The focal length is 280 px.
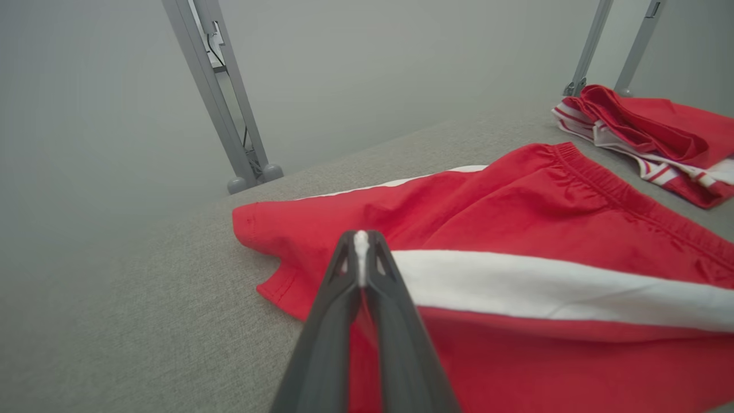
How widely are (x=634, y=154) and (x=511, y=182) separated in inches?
6.36

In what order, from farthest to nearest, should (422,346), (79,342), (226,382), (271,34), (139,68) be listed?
(271,34) > (139,68) > (79,342) > (226,382) > (422,346)

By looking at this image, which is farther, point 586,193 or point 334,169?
point 334,169

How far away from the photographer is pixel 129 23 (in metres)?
0.359

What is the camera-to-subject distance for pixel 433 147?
336 mm

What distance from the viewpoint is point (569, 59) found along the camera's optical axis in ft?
2.645

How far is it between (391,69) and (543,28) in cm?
45.5

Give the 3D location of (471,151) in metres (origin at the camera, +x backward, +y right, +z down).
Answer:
(-0.316, 0.120, -0.077)

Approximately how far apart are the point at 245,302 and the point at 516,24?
830 mm

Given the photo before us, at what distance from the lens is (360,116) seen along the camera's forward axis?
61.4 centimetres

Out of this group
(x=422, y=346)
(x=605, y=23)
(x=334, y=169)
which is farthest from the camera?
(x=605, y=23)

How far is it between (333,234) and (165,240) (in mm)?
172

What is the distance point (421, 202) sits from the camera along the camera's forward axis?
0.746 feet

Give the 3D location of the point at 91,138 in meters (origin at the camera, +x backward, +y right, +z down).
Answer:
(-0.404, -0.413, -0.122)

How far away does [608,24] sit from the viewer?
70.3cm

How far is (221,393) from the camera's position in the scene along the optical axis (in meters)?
0.142

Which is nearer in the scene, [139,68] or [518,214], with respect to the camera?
[518,214]

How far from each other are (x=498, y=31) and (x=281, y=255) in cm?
74.8

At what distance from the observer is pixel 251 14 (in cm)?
42.6

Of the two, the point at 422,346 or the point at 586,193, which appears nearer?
the point at 422,346

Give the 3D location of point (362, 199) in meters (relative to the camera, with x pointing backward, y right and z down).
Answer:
(-0.215, -0.003, -0.015)

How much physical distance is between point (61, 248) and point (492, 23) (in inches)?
38.19

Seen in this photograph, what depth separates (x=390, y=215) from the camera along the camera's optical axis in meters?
0.209
